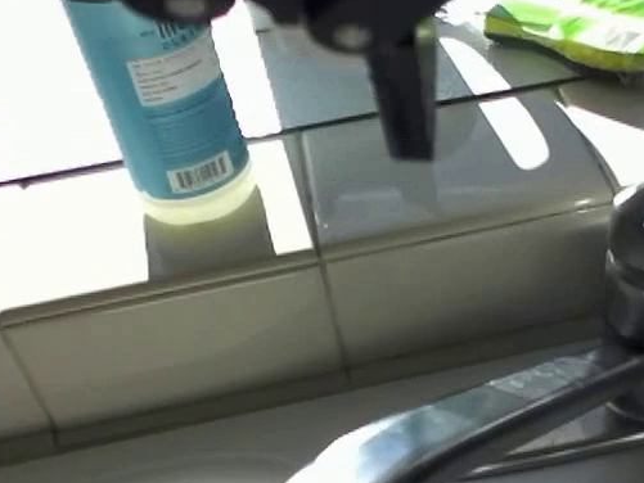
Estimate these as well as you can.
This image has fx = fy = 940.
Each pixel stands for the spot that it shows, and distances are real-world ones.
The distance of pixel (x=620, y=457) from pixel (x=510, y=342) is about 9 centimetres.
The distance from the camera to pixel (x=510, y=342) exceeds that to pixel (x=611, y=463) by 7 centimetres.
In camera coordinates, pixel (x=566, y=320) has a depth of 46 centimetres.
